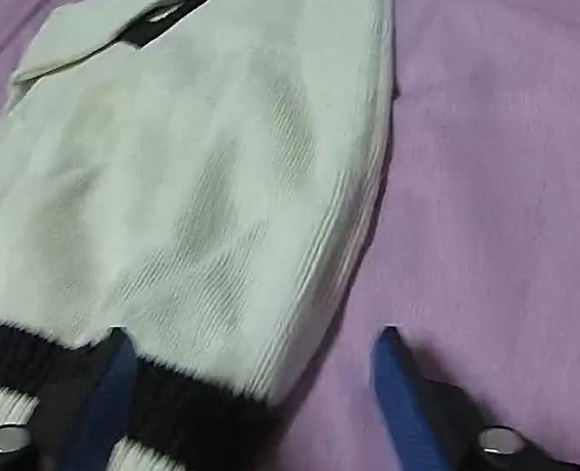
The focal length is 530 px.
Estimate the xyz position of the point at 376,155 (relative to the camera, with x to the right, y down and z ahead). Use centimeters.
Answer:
(2.8, -2.6, 16.9)

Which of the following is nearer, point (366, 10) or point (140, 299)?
point (140, 299)

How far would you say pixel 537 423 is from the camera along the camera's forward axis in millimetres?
102

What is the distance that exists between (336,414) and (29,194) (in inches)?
7.83

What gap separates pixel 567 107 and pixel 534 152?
18 mm

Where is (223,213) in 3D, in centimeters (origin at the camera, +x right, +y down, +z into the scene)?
(-2.3, -0.8, 18.2)

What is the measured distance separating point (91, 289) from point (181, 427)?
0.257ft

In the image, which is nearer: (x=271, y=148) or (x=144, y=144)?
(x=271, y=148)

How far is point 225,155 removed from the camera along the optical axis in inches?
7.93

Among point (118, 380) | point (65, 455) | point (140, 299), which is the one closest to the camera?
point (65, 455)

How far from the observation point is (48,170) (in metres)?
0.254

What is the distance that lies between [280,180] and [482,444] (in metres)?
0.118

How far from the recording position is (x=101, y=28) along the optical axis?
398 mm

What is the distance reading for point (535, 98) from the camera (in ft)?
0.480

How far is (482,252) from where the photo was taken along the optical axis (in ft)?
0.438

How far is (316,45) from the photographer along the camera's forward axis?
0.222 meters

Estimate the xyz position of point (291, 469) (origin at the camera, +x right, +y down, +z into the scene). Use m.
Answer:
(0.001, 0.060, 0.125)

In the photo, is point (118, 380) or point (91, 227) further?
point (91, 227)

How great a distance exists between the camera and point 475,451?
0.074 metres

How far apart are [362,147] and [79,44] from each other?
33.4 centimetres

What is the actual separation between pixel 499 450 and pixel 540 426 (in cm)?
3.6

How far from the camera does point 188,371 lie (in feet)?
0.464

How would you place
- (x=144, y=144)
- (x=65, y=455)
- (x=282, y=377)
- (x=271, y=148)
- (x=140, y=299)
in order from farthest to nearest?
(x=144, y=144) → (x=271, y=148) → (x=140, y=299) → (x=282, y=377) → (x=65, y=455)
